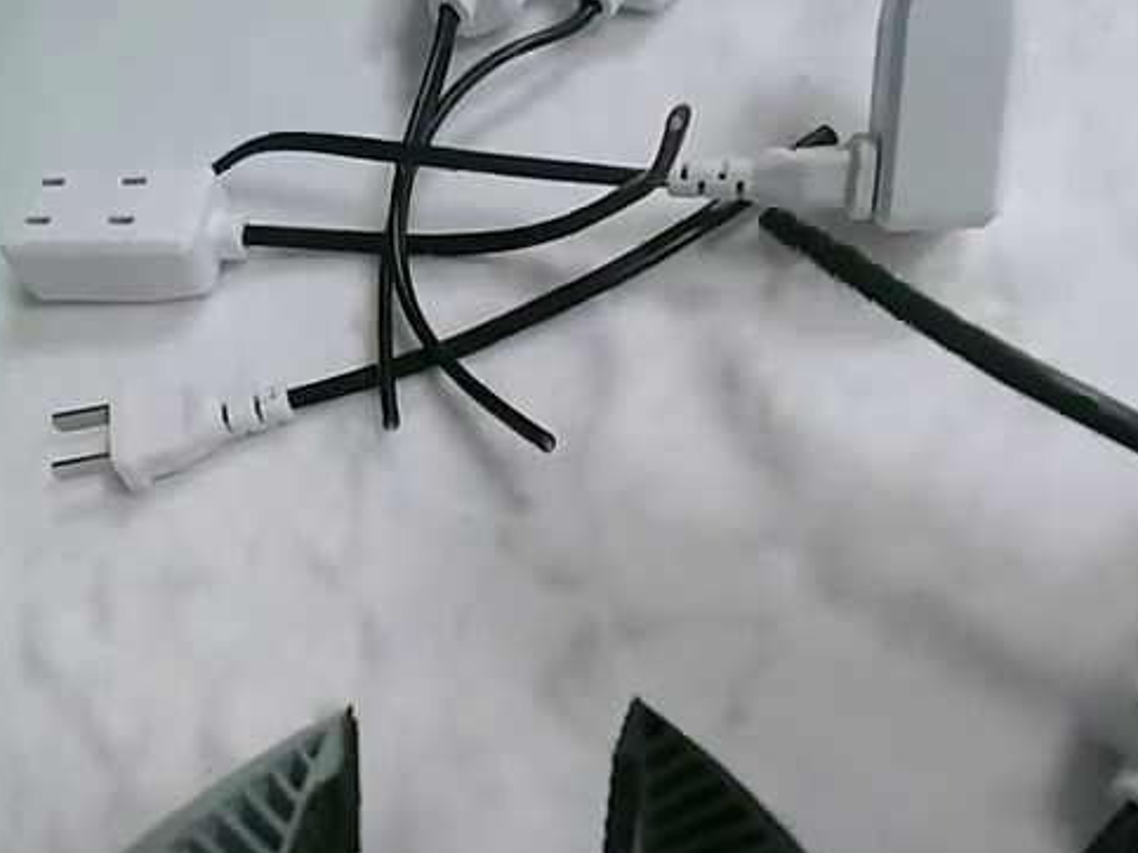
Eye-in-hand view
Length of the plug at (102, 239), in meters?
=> 0.054
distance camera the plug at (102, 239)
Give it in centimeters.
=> 24.1
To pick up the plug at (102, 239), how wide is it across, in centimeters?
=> 2.9
